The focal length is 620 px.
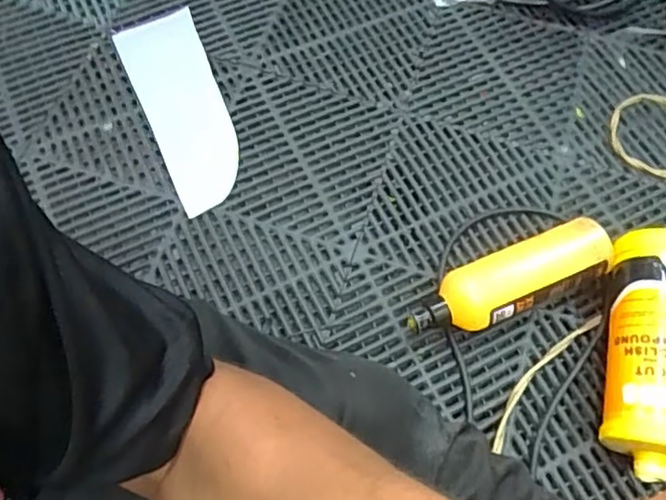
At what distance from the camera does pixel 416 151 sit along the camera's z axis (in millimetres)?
736

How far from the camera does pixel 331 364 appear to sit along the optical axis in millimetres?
400

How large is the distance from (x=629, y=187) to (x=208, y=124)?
52.1cm

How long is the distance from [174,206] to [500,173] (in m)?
0.377

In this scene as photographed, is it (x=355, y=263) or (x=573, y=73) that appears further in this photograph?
(x=573, y=73)

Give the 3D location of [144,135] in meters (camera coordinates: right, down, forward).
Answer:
(-0.223, -0.135, 0.734)

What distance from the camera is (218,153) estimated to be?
0.820m

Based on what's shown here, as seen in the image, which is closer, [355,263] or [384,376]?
[384,376]

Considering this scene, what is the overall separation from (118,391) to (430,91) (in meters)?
0.617

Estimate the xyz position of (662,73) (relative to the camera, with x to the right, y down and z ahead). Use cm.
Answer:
(42.6, -22.9, 80.1)

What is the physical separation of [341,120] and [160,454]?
533mm

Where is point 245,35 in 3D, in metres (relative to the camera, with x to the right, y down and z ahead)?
(-0.112, -0.275, 0.796)

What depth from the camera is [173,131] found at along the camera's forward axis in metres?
0.828

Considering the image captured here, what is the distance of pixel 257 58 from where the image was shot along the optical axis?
30.83 inches

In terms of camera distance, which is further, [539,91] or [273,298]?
[539,91]

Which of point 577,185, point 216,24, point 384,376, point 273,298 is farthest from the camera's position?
point 216,24

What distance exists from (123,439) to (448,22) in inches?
28.42

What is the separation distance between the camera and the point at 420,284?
2.176 ft

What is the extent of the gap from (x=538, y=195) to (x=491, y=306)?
0.180 m

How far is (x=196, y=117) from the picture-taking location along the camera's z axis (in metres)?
0.808

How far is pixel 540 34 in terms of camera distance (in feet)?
2.674

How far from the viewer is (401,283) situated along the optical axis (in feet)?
2.175

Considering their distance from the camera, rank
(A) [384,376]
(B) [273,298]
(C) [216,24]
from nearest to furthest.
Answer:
(A) [384,376], (B) [273,298], (C) [216,24]
